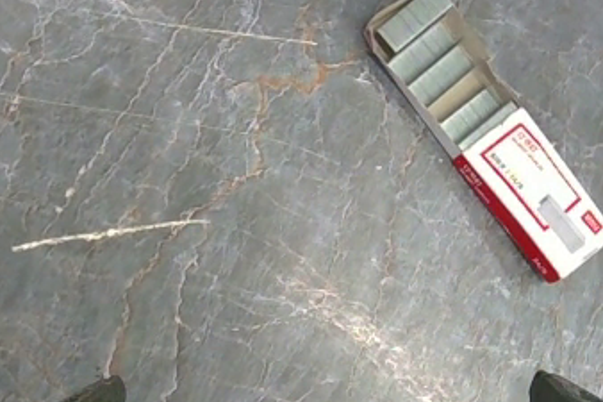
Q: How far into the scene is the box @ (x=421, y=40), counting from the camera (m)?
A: Depth: 0.299 meters.
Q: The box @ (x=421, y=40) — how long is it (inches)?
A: Looks like 5.3 inches.
